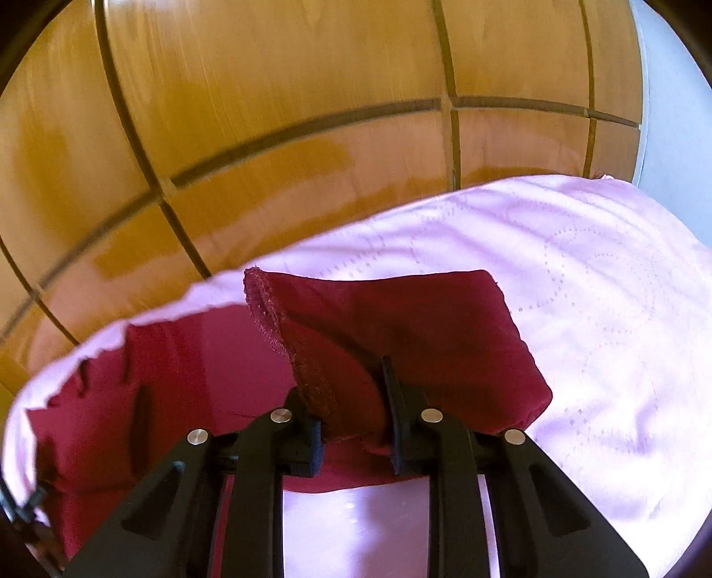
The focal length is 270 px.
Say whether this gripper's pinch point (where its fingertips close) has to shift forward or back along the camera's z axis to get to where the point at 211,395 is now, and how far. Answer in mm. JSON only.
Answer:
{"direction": "forward", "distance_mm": 56}

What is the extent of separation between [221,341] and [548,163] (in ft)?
1.793

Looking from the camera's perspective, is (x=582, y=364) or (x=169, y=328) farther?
(x=169, y=328)

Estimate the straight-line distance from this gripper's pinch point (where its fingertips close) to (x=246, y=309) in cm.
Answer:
13.8

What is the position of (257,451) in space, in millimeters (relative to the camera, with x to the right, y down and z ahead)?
(-26, 40, 60)

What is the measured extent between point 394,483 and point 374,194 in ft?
1.040

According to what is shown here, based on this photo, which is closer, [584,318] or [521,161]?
[584,318]

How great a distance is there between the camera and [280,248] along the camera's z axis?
1.187ft

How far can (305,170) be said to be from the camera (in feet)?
0.973

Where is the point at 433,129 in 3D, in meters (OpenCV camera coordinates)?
(0.095, -0.210, 0.288)

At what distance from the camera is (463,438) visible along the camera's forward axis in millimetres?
65

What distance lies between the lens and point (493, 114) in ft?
0.932

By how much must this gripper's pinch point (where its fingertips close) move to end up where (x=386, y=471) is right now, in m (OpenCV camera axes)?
(0.015, 0.064, 0.006)

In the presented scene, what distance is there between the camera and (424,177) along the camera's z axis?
33.4 centimetres

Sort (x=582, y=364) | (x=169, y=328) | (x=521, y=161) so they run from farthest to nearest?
(x=521, y=161) → (x=169, y=328) → (x=582, y=364)

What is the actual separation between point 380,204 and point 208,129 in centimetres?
23.8

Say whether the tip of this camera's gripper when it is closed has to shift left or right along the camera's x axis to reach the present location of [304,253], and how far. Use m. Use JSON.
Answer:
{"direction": "left", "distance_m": 0.060}

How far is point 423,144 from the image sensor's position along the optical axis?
0.985 feet

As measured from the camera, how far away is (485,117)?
0.287 m

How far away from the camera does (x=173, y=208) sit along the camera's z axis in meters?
0.278

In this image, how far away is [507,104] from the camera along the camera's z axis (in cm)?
27.4

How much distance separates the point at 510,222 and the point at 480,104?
0.173 metres

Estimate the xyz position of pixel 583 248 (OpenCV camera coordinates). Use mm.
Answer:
(245, -53, 220)

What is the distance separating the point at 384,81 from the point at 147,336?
1.226 feet

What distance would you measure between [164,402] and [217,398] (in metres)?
0.059

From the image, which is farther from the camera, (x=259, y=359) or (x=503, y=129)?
(x=503, y=129)

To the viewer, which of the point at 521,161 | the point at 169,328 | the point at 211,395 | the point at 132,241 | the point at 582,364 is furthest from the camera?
the point at 521,161
